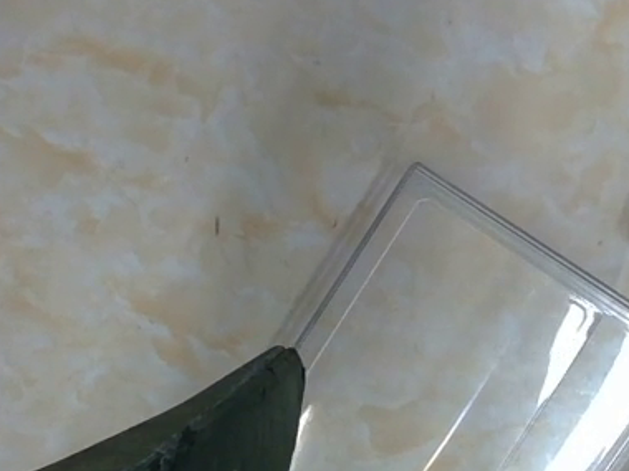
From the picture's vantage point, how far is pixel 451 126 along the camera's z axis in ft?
1.164

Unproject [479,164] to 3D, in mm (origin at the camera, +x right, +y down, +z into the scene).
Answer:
(83, -36, 355)

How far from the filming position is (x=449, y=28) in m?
0.351

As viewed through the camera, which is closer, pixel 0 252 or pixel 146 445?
pixel 146 445

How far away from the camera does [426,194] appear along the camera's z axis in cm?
35.8

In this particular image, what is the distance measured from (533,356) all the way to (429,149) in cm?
12.1

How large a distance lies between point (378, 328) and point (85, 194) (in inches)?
5.95

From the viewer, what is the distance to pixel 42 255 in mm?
368

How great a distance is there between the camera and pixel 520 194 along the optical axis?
14.00 inches

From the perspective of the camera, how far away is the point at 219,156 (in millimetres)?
361

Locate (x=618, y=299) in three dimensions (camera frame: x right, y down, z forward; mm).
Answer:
(161, 34, 357)

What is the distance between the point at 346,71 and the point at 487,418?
191mm

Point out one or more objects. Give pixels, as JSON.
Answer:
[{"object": "clear box", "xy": [475, 422]}]

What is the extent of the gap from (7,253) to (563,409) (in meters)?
0.283

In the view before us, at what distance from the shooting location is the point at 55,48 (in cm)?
36.1

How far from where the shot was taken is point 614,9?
1.137 feet
